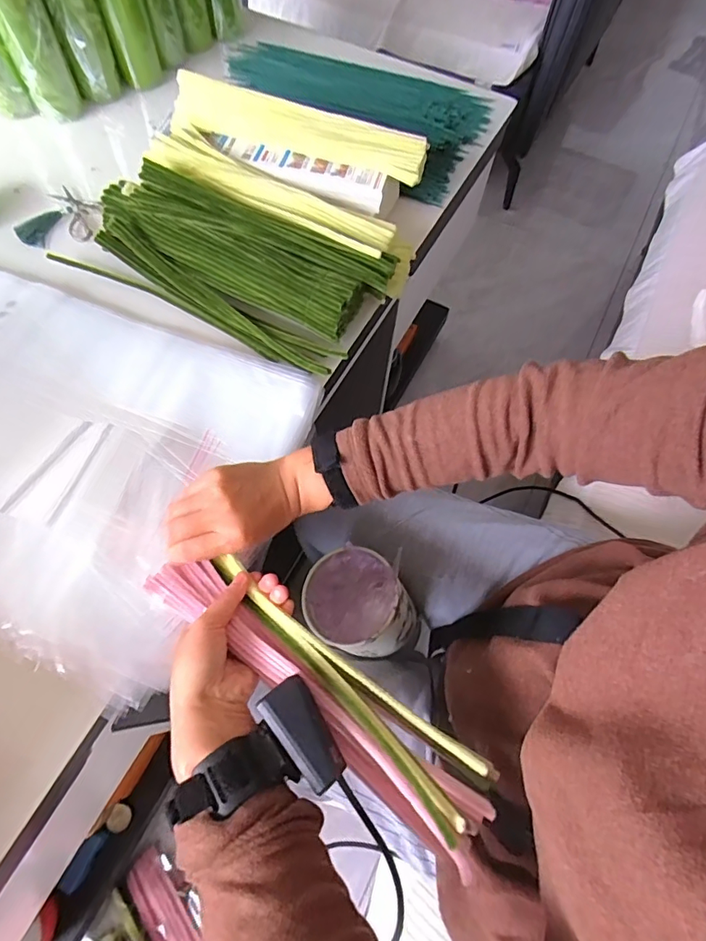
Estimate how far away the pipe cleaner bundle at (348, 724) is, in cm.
36.1
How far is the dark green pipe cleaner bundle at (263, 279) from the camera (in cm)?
52.3
